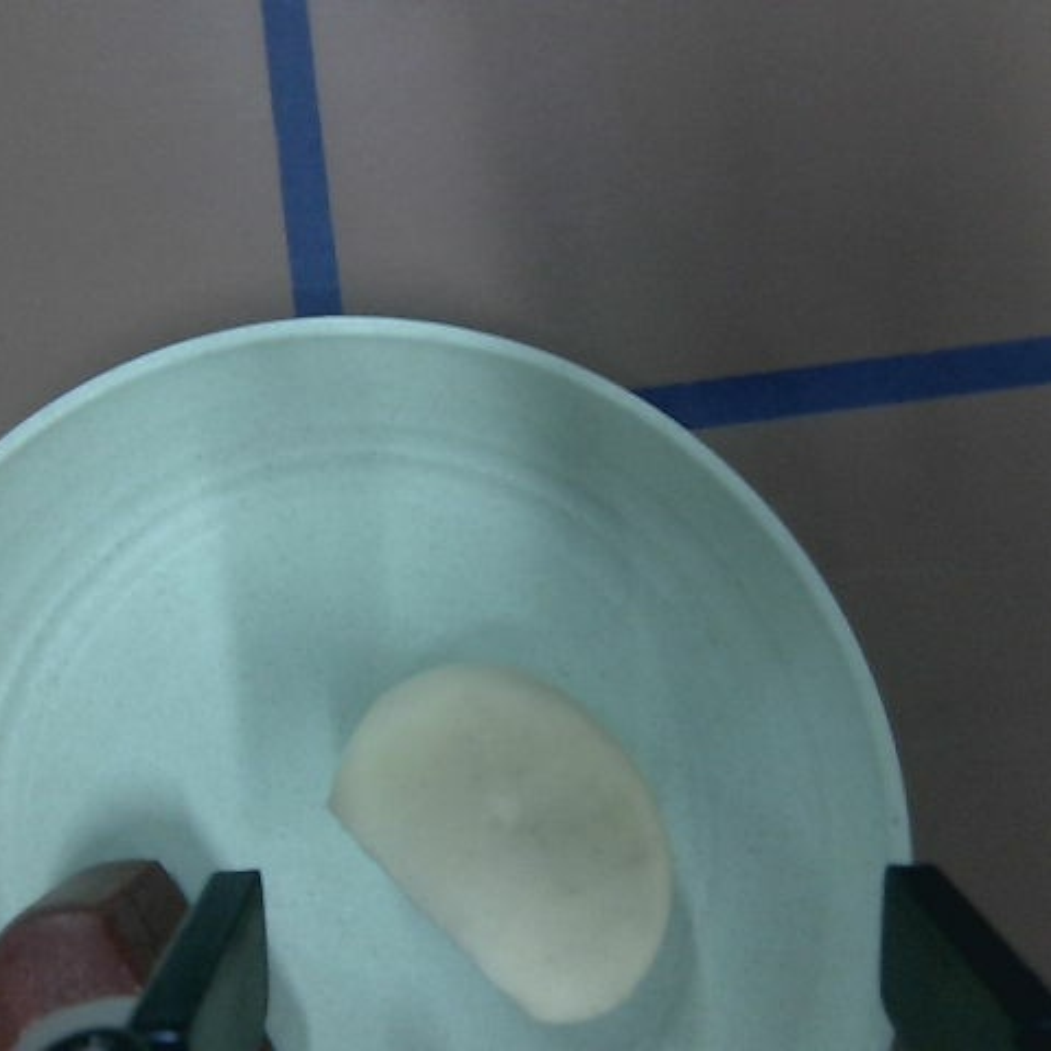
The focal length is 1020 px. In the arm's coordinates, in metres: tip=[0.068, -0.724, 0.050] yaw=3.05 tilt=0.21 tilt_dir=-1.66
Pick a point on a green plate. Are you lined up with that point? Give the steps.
Green plate: pixel (123, 647)
Going straight down, the gripper lands at: (565, 888)
Gap right in the picture ≈ -0.084 m
Gap up in the picture ≈ 0.039 m
Picture right, in the arm's axes = (cos(yaw), sin(yaw)) = (cos(3.05), sin(3.05)) = (-0.996, 0.091)
Picture up, in the arm's axes = (-sin(yaw), cos(yaw)) = (-0.091, -0.996)
Move = gap right · picture right + gap up · picture up = -0.084 · (-0.996, 0.091) + 0.039 · (-0.091, -0.996) = (0.080, -0.046) m
Goal = tip + move = (0.068, -0.724) + (0.080, -0.046) = (0.148, -0.770) m
Distance to move = √(0.080² + (-0.046)²) = 0.092 m
Lined up (within 0.02 m)? 0.092 ≥ 0.02, so no
